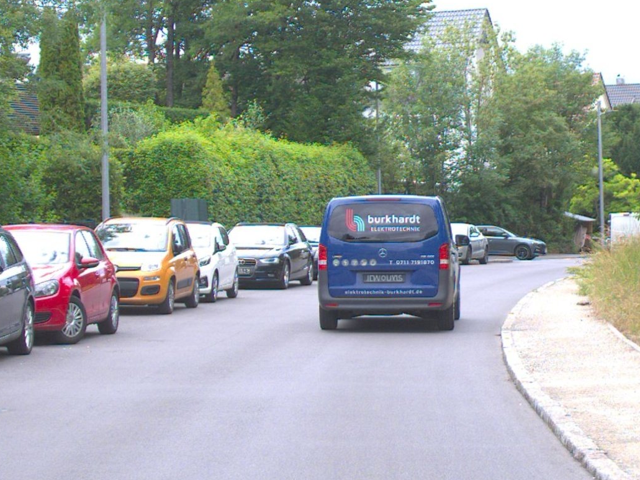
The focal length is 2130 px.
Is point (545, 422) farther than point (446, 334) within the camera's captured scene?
No

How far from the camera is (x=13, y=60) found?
119 ft

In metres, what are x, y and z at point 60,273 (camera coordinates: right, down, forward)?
(-3.15, 0.41, 25.92)

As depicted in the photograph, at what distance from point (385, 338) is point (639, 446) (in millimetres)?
13479

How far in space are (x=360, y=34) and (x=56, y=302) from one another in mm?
49683

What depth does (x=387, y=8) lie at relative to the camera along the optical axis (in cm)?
7495

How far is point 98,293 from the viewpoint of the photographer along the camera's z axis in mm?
26525

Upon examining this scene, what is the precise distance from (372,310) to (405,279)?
1.95 ft

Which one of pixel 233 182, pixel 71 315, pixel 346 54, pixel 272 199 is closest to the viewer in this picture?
pixel 71 315

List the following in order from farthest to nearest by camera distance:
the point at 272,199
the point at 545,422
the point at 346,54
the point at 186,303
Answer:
the point at 346,54 → the point at 272,199 → the point at 186,303 → the point at 545,422

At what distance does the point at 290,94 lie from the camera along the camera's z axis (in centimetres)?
7571

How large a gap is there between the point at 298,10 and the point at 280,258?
26881 mm

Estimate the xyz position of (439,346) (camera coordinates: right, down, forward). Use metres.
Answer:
(1.47, 1.29, 26.07)

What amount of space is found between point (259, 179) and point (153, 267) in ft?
77.6

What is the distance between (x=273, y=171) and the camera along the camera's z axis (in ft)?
194

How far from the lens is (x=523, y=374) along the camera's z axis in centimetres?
2120

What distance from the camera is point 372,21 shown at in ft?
244

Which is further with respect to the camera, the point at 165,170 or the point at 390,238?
the point at 165,170

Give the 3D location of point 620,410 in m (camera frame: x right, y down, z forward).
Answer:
(2.34, 1.31, 16.51)

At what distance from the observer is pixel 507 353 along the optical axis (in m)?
24.6

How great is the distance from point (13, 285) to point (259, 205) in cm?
3506

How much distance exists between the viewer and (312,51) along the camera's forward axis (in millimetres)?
77358

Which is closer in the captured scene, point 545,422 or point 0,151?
point 545,422
